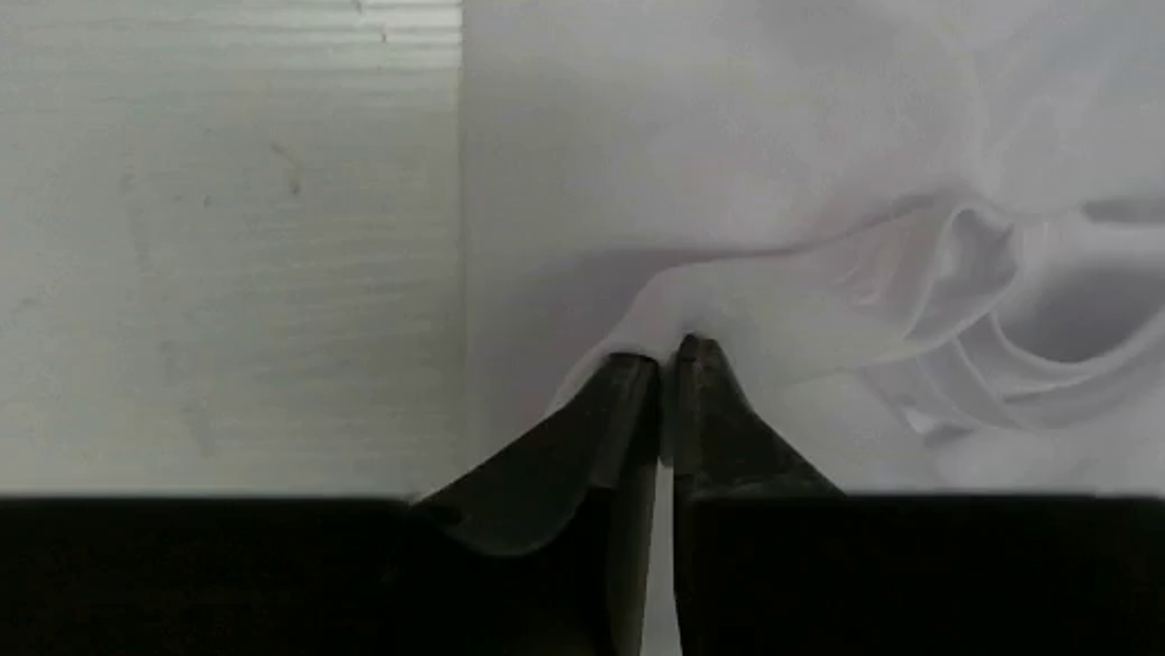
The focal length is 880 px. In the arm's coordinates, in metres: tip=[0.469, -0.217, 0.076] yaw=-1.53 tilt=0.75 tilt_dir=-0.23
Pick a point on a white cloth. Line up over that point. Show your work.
White cloth: at (925, 23)
Going straight down, the gripper lands at: (621, 291)
Gap right in the image ≈ 0.070 m
Gap up in the image ≈ 0.060 m
Image right, in the arm's axes = (cos(yaw), sin(yaw)) = (cos(-1.53), sin(-1.53)) = (0.041, -0.999)
Image up, in the arm's axes = (-sin(yaw), cos(yaw)) = (0.999, 0.041)
Move = gap right × image right + gap up × image up = 0.070 × (0.041, -0.999) + 0.060 × (0.999, 0.041) = (0.063, -0.067) m
Goal = tip + move = (0.469, -0.217) + (0.063, -0.067) = (0.532, -0.284) m
Length of the move = √(0.063² + (-0.067)²) = 0.092 m
Lined up before the move (within 0.02 m)? 0.092 ≥ 0.02, so no
